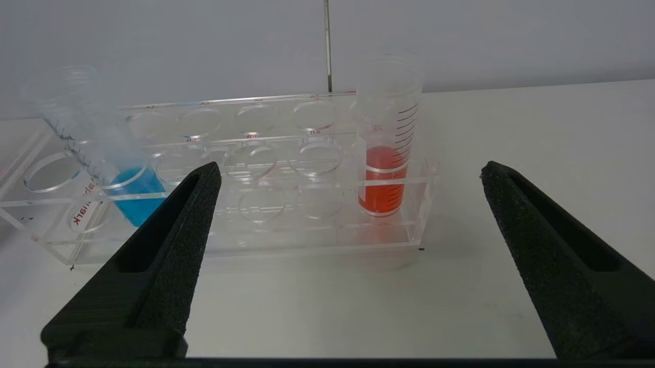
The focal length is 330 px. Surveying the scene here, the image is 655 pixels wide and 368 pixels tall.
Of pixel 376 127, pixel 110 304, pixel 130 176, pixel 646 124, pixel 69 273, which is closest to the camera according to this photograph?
pixel 110 304

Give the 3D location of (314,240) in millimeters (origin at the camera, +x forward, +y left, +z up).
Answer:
(246, 7, -44)

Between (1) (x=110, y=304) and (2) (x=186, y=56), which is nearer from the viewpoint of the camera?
(1) (x=110, y=304)

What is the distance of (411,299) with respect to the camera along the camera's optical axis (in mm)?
215

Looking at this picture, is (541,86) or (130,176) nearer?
(130,176)

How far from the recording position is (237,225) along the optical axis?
257 millimetres

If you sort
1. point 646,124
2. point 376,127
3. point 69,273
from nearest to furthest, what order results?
point 376,127 → point 69,273 → point 646,124

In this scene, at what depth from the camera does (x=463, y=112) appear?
0.327 meters

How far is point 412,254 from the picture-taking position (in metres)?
0.234

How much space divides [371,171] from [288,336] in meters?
0.116

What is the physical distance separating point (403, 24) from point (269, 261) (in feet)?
0.782

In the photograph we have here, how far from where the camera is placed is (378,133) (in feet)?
0.512

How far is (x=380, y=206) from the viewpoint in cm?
20.1

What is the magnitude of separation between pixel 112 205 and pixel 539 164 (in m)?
0.365

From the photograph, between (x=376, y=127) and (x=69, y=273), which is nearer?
(x=376, y=127)

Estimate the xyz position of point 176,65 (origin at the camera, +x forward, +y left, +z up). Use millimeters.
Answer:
(319, 143, 113)

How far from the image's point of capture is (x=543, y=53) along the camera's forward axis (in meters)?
0.329

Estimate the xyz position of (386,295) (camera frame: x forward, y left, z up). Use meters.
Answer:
(0.218, -0.041, -0.075)

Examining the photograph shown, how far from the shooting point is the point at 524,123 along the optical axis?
0.312 m

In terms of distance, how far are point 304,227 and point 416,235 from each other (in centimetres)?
8.3

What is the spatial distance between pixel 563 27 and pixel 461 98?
10.8 centimetres

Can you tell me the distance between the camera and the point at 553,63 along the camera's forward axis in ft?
1.105

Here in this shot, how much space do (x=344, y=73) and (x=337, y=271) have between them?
7.92 inches
